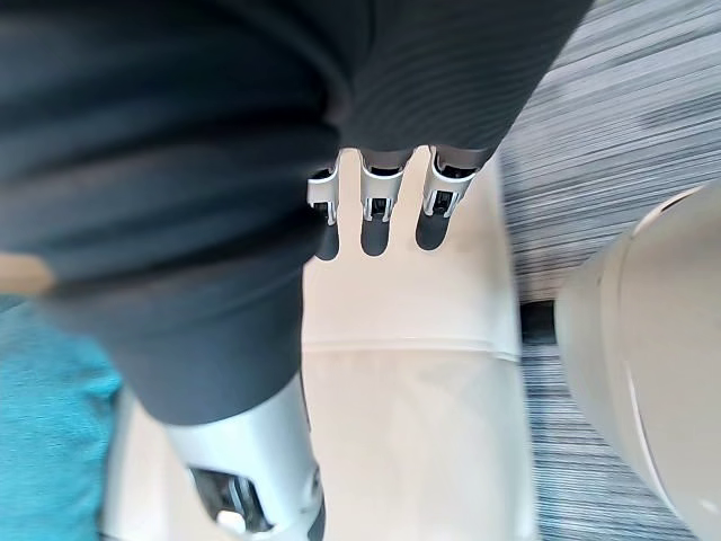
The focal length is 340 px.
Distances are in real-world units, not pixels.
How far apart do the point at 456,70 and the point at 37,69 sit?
0.214ft

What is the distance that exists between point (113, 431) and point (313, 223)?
44.4 cm

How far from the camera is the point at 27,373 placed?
33.6cm

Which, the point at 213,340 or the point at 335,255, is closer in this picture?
the point at 213,340

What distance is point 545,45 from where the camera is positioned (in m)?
0.065

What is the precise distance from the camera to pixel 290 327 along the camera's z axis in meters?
0.070

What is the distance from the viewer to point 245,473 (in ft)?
0.239

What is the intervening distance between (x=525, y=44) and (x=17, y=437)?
474mm

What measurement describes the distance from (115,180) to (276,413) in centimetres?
5.2

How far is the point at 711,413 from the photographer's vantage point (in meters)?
0.110

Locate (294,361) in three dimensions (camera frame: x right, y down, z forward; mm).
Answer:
(-13, 17, 74)

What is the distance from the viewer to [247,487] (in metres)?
0.074

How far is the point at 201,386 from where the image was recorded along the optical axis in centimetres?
6.4

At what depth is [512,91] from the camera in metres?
0.074

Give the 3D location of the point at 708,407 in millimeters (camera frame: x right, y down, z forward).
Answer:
(118, 40, 111)

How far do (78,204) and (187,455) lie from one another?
5.2cm

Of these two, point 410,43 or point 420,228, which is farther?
point 420,228

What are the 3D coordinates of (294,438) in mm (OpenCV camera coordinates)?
(-14, 36, 80)

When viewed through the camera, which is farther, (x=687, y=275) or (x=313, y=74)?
(x=687, y=275)

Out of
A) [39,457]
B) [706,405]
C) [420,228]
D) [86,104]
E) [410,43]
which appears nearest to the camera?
[86,104]

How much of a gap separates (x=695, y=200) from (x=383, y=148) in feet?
0.414

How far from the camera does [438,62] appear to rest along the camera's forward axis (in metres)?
0.064

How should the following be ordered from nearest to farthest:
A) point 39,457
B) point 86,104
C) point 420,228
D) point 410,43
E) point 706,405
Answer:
point 86,104, point 410,43, point 706,405, point 420,228, point 39,457
